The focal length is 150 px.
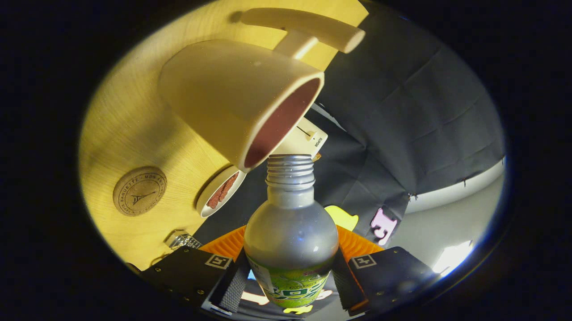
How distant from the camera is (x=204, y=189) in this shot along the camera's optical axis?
0.279 meters

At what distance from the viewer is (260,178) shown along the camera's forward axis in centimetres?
69.8

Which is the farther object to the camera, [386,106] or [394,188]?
[394,188]

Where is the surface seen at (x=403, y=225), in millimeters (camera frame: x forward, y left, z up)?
(1910, -2134, -1290)

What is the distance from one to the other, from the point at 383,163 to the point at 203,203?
124.1cm

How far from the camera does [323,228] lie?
81 millimetres

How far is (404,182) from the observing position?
3.497 ft

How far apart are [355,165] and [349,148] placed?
14.0 cm

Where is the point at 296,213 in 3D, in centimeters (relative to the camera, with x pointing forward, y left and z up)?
(8.2, -0.4, -3.2)

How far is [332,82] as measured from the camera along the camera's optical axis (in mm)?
763

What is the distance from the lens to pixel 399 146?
2.836 feet

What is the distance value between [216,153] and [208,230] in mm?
509

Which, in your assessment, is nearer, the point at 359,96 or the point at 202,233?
the point at 202,233

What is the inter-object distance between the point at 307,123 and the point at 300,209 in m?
0.385

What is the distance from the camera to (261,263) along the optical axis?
0.239ft

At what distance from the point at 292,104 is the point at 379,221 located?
1182mm

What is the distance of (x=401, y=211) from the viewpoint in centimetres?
104.2

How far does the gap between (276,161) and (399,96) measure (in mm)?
975

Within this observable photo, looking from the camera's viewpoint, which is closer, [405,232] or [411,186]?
[411,186]

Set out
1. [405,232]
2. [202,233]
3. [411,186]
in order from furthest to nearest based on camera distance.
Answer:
[405,232]
[411,186]
[202,233]

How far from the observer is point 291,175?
3.23 inches

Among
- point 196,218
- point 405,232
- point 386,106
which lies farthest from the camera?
point 405,232

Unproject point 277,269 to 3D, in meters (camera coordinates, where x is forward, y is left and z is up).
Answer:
(0.069, 0.008, -0.074)
